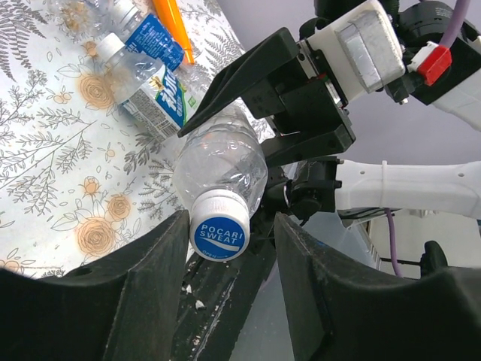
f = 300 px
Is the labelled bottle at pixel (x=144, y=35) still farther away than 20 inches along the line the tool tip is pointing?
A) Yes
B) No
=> B
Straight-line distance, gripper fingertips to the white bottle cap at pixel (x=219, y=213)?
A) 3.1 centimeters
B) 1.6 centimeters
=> B
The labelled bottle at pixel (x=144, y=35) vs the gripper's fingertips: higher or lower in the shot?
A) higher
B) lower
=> A
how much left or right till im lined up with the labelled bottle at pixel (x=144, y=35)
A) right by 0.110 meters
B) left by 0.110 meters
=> B
